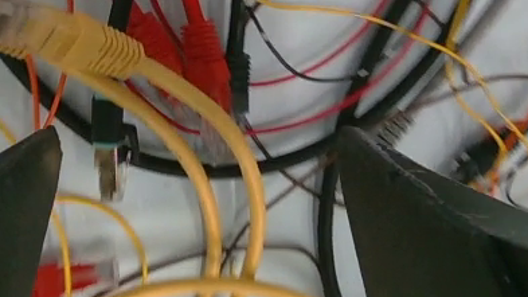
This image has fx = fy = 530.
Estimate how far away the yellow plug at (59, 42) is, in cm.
12.5
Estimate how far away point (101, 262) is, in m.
0.197
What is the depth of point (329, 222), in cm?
22.1
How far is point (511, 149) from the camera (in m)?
0.240
